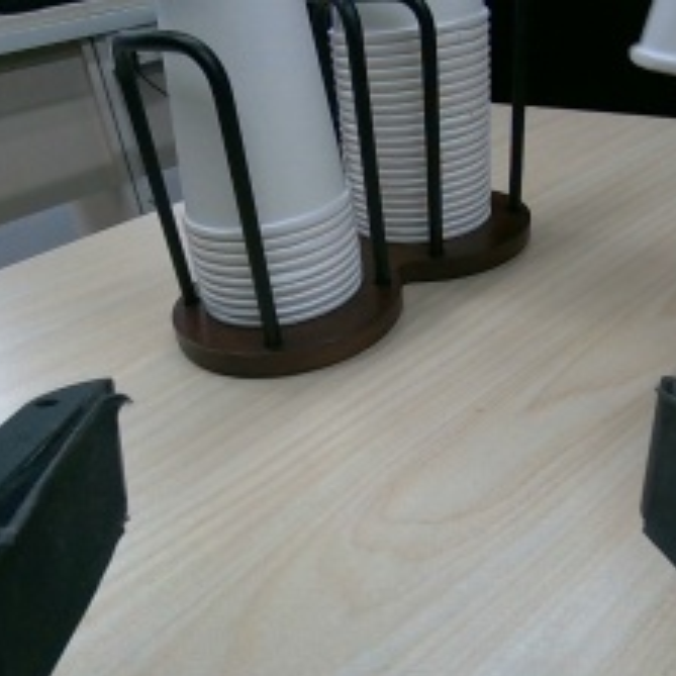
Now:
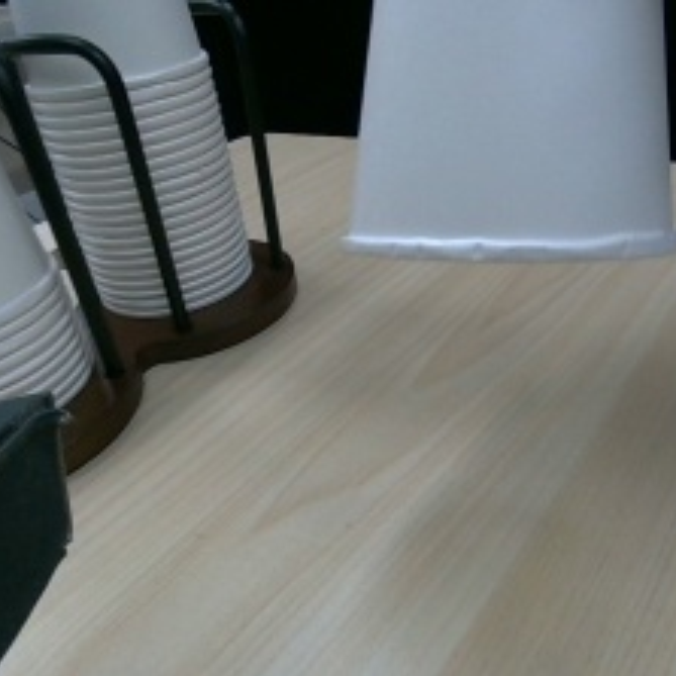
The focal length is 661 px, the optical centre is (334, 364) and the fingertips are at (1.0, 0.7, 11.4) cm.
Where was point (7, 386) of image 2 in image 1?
[305, 279]
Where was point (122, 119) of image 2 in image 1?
[427, 59]
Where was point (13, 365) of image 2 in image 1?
[317, 261]
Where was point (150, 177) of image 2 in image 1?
[438, 113]
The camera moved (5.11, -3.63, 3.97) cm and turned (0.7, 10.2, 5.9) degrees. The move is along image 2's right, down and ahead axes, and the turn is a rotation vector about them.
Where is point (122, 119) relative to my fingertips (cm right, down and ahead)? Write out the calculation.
Match in image 1: (427, 59)
Lens distortion: small
Without the rotation = (427, 59) rotated by (-0.7, -10.2, -5.9) degrees = (278, 68)
Shift in x = 278 - 122 = 156 px
Pixels from centre = 278 - 334 = -56 px
Depth = (focal length * move right - pixels from centre * move ahead) / shift = (661 * 5.11 - (-56) * 3.97) / 156 = (3377.71 - (-222.32)) / 156 = 3600.03 / 156 = 23.1 cm
Right of the camera = (x - centre x) * depth / focal length = (122 - 334) * 23.1 / 661 = -7.4 cm
Down from the camera = (y - centre y) * depth / focal length = (119 - 364) * 23.1 / 661 = -8.6 cm
Offset = (right, down, depth) - fingertips = (-7.4, -8.6, 23.1) - (1.0, 0.7, 11.4) = (-8.4, -9.3, 11.7) cm
Is that point where the fingertips would close? no
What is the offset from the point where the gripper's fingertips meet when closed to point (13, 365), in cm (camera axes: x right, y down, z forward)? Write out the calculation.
Match in image 1: (317, 261)
Lens distortion: small
Without the rotation = (317, 261) rotated by (-0.7, -10.2, -5.9) degrees = (187, 276)
Shift in x = 187 - 13 = 174 px
Pixels from centre = 187 - 334 = -147 px
Depth = (focal length * move right - pixels from centre * move ahead) / shift = (661 * 5.11 - (-147) * 3.97) / 174 = (3377.71 - (-583.59)) / 174 = 3961.3 / 174 = 22.8 cm
Right of the camera = (x - centre x) * depth / focal length = (13 - 334) * 22.8 / 661 = -11.1 cm
Down from the camera = (y - centre y) * depth / focal length = (365 - 364) * 22.8 / 661 = 0.0 cm
Offset = (right, down, depth) - fingertips = (-11.1, 0.0, 22.8) - (1.0, 0.7, 11.4) = (-12.1, -0.7, 11.4) cm
Is that point where the fingertips would close? no
